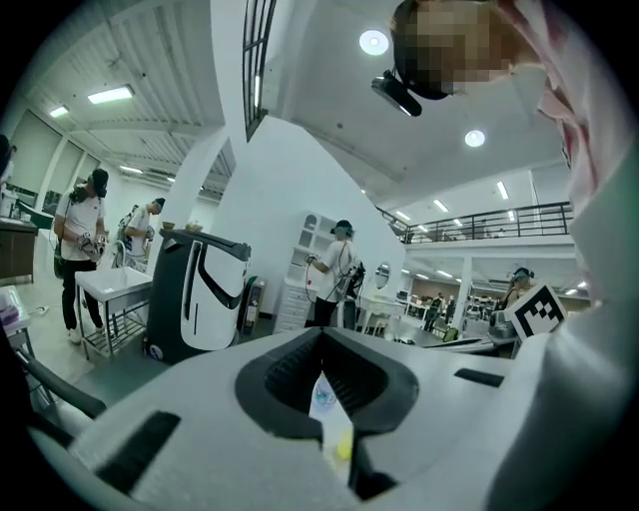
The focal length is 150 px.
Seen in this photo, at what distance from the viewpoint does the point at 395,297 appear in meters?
3.212

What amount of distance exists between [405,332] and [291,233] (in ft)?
12.838

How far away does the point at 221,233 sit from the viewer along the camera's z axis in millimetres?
2041

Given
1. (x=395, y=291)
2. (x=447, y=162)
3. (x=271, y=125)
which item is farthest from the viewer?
(x=447, y=162)

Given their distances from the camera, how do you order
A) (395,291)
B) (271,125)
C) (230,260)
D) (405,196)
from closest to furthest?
(230,260), (271,125), (395,291), (405,196)

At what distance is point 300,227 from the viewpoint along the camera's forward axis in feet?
7.359

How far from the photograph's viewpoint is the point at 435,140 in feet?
11.053

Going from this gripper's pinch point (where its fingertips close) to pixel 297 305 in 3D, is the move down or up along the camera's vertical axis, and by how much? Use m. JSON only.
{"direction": "down", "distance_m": 0.610}

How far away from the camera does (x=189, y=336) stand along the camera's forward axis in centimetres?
76.6

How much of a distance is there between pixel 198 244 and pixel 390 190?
7659 millimetres

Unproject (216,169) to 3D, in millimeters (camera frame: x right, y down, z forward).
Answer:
(-2351, -1944, 2765)

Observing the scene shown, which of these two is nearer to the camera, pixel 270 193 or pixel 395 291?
pixel 270 193

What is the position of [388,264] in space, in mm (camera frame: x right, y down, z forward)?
(1510, 232, 3110)

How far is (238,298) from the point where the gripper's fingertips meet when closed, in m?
1.233

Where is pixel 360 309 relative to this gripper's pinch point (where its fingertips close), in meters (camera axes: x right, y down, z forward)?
(0.724, 0.933, 2.420)

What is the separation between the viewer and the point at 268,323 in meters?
2.060

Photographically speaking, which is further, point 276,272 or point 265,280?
point 276,272

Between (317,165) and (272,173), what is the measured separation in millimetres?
848

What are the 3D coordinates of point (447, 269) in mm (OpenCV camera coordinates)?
(5417, 661, 5230)

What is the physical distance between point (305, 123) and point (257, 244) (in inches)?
202.38

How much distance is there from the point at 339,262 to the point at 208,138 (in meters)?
2.026

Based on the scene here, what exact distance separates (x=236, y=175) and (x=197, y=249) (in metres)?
1.874

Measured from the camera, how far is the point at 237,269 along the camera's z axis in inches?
40.47

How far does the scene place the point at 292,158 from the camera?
95.04 inches

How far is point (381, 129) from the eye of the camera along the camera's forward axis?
3.870 m

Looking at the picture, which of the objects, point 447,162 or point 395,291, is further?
point 447,162

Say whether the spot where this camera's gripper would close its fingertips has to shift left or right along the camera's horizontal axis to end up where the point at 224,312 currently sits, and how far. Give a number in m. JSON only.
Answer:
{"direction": "left", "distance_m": 0.689}
